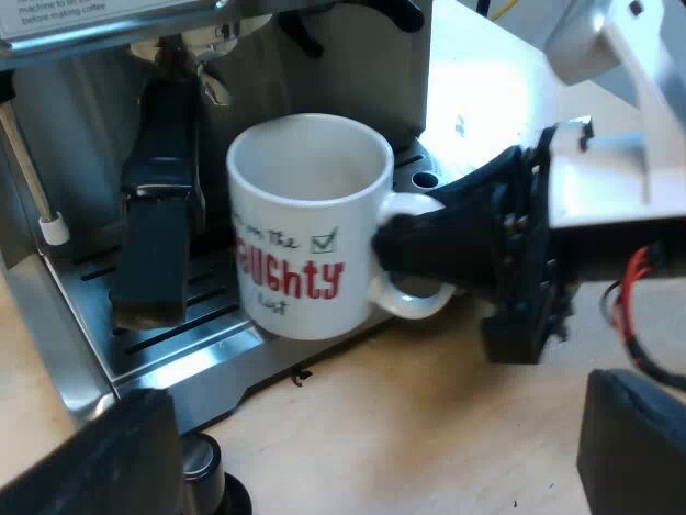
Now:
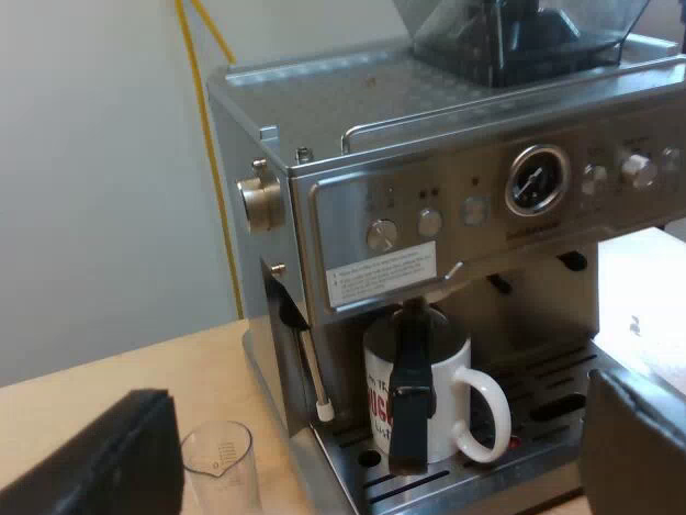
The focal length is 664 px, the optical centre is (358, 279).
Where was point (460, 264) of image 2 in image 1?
out of view
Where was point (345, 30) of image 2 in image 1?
out of view
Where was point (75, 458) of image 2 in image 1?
on the gripper
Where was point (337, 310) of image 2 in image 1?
[14, 46]
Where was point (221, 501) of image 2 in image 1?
out of view
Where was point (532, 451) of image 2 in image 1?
hidden
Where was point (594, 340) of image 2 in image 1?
[419, 139]
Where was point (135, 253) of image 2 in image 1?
out of view
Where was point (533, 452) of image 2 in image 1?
hidden
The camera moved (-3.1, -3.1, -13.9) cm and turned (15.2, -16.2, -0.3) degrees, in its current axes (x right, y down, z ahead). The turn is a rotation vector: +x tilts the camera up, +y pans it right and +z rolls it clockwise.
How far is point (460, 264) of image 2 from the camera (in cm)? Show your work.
Same point in image 1: out of view, so can't triangulate
Depth by eye: about 40.6 cm
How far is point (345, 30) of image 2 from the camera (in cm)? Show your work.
Same point in image 1: out of view, so can't triangulate
Depth by eye: about 99.4 cm
